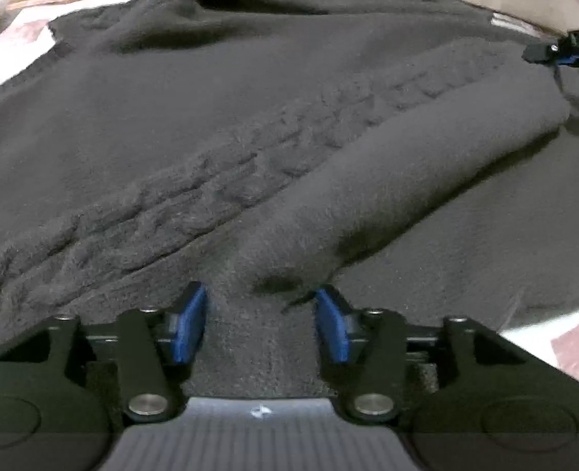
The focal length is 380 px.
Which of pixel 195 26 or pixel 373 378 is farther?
pixel 195 26

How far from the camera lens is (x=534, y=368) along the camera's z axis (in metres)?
0.07

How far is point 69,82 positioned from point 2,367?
0.24 metres

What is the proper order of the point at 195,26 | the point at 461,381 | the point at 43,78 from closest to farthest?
the point at 461,381 < the point at 43,78 < the point at 195,26

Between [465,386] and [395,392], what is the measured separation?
0.046 feet

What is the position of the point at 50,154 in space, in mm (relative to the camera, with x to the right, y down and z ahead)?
(-145, -48, 198)

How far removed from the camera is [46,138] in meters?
0.20

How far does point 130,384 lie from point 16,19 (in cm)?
44.9

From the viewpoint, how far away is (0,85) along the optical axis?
0.719ft

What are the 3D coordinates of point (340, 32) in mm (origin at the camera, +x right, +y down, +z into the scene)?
(47, -173, 298)

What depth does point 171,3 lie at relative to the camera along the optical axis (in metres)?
0.26

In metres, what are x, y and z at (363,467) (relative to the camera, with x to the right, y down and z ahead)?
(0.011, 0.034, 0.049)

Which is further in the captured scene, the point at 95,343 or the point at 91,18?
the point at 91,18

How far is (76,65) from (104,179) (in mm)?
122

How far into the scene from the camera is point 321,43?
287 mm

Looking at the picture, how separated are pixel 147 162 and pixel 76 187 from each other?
4.3cm

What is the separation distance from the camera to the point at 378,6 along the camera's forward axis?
1.130 feet

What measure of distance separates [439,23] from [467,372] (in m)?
0.37

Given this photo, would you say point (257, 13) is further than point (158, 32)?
Yes

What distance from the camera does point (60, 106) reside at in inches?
8.56

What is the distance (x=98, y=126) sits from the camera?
214mm

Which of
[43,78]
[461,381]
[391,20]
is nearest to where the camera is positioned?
[461,381]

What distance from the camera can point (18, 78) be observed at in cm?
22.5
